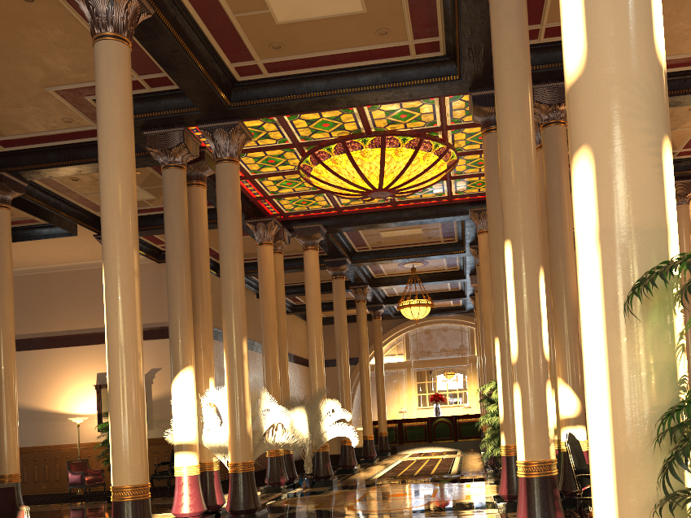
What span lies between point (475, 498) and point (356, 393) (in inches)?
824

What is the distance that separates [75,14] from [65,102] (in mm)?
2310

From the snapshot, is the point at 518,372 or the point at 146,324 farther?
the point at 146,324

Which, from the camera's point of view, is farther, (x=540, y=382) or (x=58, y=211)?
(x=58, y=211)

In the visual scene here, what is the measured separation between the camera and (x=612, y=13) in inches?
101

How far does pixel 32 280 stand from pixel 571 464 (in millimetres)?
17168

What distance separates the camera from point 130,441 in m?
6.80

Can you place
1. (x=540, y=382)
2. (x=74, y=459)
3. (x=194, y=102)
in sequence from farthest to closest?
(x=74, y=459) → (x=194, y=102) → (x=540, y=382)

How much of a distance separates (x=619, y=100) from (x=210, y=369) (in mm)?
9595

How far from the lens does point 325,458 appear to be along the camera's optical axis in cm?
1531

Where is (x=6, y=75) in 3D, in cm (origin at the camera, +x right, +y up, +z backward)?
(-442, 231, -1011)

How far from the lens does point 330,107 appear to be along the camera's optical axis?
35.2 ft

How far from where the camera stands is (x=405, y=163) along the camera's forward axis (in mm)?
12763

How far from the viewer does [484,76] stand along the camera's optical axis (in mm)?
10012

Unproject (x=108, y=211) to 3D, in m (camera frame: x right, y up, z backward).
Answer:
(-2.32, 0.44, -7.30)

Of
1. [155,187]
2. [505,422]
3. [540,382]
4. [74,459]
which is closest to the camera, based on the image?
[540,382]

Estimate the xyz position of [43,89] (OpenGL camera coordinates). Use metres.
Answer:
(-4.12, 2.23, -10.53)

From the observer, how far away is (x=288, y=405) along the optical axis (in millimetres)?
14985

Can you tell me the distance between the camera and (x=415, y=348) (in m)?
31.6

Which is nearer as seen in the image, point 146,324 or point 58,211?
point 58,211

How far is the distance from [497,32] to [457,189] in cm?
850

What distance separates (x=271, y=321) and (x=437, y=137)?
5.35 m

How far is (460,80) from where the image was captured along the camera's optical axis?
10.1 m
